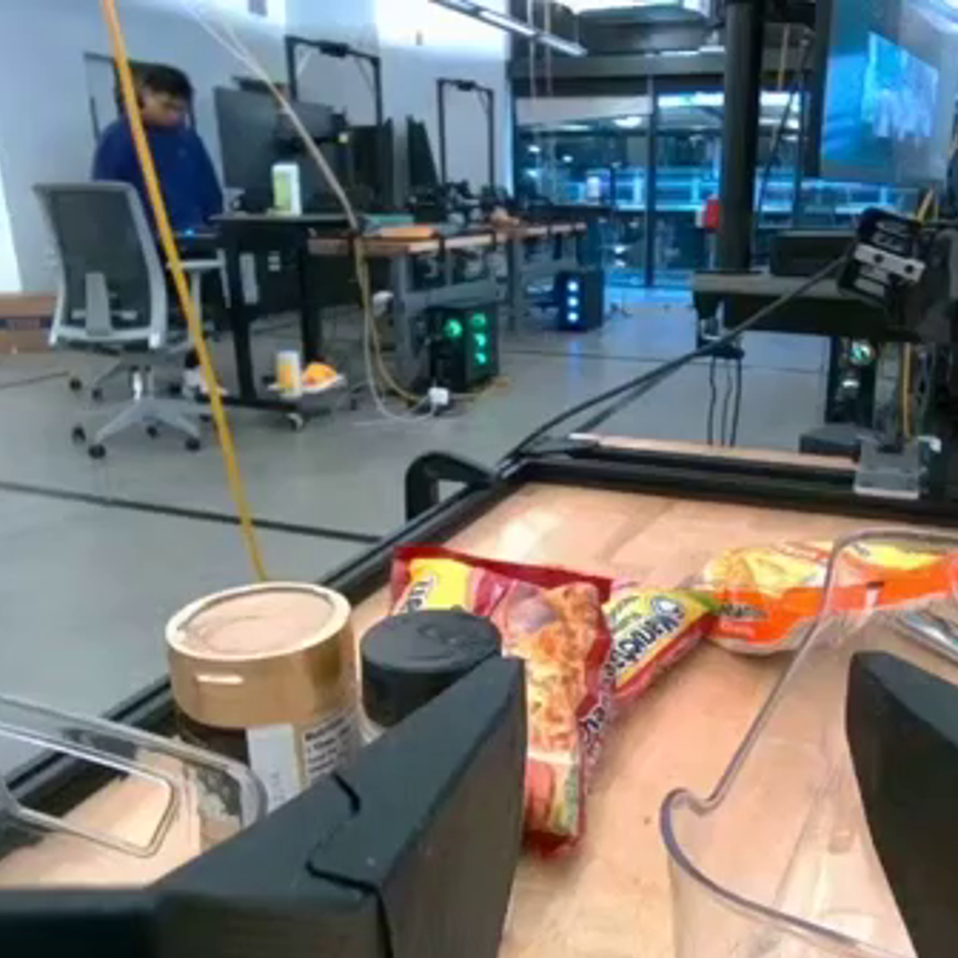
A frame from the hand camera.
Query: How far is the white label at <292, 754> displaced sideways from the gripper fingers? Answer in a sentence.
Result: Seen from the wrist camera, the white label at <292, 754> is offset from the fingertips by 0.106 meters left.
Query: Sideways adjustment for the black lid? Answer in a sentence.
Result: The arm's lateral step to align the jaws with the black lid is 0.061 meters left.
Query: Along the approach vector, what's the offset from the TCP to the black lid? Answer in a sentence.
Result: The forward distance from the fingertips along the gripper's axis to the black lid is 0.150 meters.
